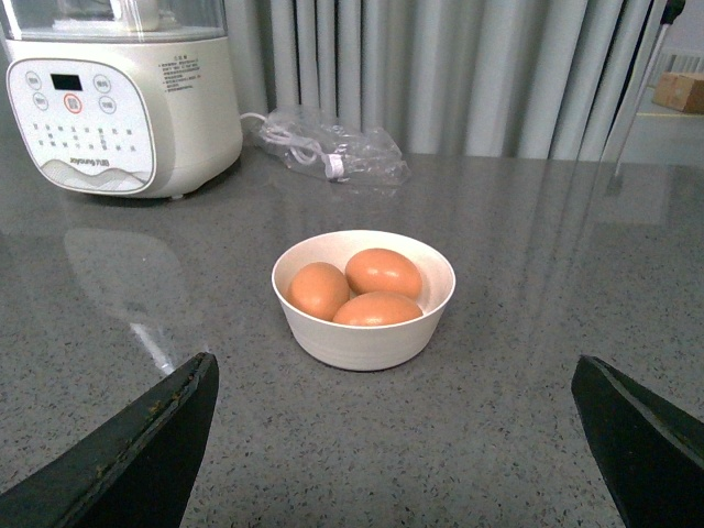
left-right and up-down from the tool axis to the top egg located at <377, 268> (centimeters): right by 0.9, then down by 8.3
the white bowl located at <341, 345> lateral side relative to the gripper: left
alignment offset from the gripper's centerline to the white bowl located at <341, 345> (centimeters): left by 1.5, then down by 9.5
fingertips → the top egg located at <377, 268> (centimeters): 20.7
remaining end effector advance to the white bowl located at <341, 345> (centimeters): 12.1
